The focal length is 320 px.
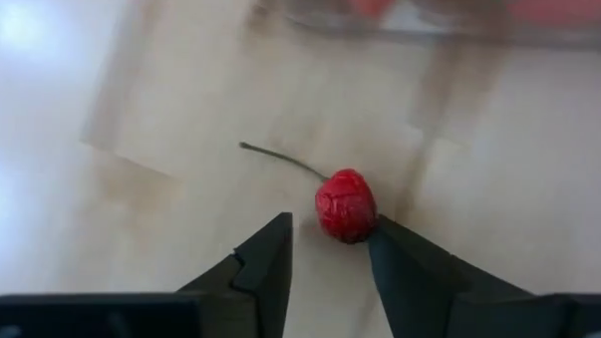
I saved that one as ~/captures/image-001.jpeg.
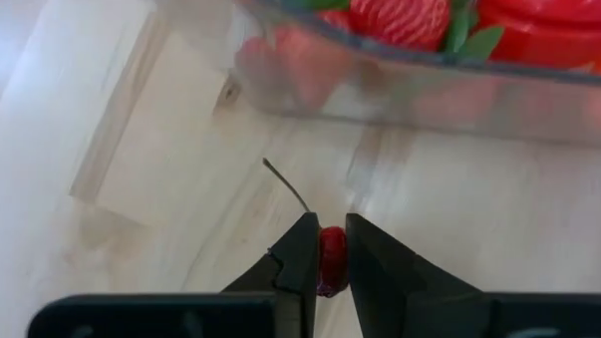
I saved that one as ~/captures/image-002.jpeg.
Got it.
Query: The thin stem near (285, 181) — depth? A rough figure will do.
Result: 0.14 m
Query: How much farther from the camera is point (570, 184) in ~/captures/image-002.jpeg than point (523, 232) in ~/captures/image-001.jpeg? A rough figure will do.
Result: 0.03 m
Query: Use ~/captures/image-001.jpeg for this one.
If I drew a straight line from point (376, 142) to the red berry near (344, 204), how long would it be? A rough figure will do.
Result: 0.03 m
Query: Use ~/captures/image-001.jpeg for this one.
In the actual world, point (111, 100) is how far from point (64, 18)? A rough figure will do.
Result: 0.04 m
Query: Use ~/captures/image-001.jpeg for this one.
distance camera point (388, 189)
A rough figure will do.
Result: 0.11 m
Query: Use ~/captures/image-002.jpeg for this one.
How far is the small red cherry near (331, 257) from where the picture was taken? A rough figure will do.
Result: 0.10 m
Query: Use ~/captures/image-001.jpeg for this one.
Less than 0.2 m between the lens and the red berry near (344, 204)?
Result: Yes
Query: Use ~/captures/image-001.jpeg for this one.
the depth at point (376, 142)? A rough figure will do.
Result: 0.11 m
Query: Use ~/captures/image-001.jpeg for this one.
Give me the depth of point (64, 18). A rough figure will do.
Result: 0.12 m
